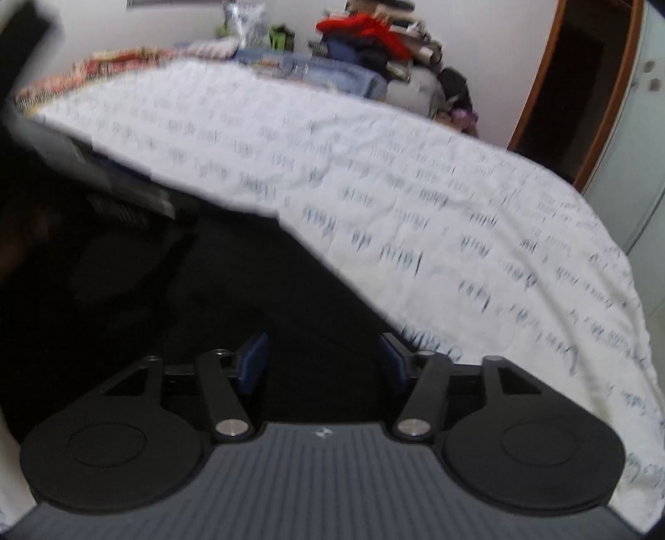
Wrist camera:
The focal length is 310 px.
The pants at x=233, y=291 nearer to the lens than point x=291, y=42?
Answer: yes
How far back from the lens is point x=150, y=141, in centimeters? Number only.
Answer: 32.0
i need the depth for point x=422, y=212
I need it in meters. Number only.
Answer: 0.297
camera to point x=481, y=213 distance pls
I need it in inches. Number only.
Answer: 12.6
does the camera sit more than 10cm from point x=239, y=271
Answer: yes
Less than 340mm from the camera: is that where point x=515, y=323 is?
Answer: yes
